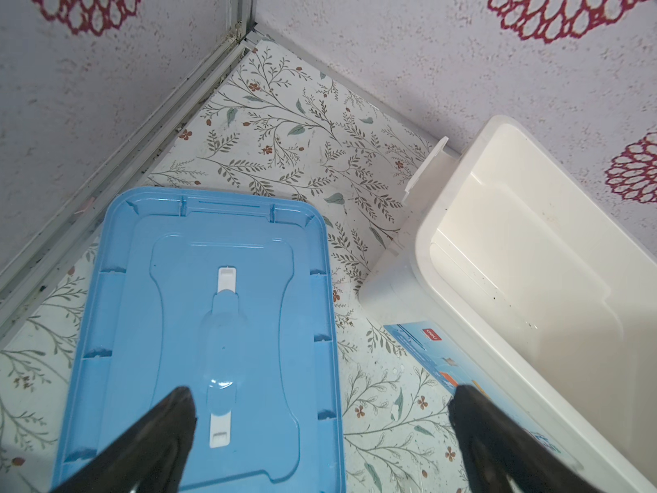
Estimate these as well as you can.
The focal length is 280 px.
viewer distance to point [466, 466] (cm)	8.5
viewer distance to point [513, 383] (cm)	22.7
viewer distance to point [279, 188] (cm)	38.1
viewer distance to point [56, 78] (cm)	25.9
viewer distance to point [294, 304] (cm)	33.0
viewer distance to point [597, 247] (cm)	32.9
